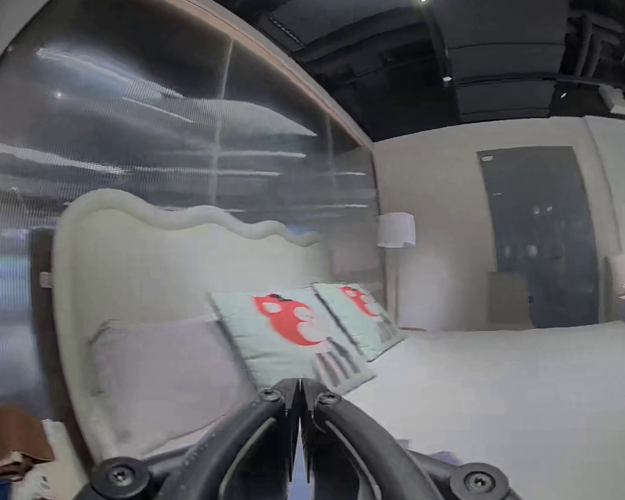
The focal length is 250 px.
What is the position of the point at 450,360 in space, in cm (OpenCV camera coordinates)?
(52.5, 40.0, 76.5)

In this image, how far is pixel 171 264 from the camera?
2.511 feet

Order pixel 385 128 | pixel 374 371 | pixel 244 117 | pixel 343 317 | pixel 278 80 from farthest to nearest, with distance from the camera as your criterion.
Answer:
pixel 385 128, pixel 278 80, pixel 244 117, pixel 343 317, pixel 374 371

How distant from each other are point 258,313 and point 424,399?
1.635 ft

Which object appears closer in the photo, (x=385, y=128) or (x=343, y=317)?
(x=343, y=317)

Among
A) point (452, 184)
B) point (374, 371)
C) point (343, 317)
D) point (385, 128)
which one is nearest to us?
point (374, 371)

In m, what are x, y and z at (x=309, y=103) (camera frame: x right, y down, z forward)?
(-0.018, -1.343, 2.006)

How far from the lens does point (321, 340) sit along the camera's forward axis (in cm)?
64.6

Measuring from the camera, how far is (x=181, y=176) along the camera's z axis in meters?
0.89

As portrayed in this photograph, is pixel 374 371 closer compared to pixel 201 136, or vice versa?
pixel 374 371

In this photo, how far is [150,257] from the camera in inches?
27.73

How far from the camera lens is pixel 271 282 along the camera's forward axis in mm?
1175

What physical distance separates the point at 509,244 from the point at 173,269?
310.6 centimetres

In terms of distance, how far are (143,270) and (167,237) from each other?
156 mm

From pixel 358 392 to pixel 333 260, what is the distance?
3.944 feet

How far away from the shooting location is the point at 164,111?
837mm

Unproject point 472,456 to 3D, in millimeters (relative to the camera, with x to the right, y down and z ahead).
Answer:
(286, 346, 259)

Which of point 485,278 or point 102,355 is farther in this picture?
point 485,278

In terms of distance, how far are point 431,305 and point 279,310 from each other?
2499 mm

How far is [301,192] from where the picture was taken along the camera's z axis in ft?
5.38

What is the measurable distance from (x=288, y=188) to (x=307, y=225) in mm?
278

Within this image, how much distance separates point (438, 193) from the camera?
273.5 centimetres

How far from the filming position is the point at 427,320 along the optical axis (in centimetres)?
261.1
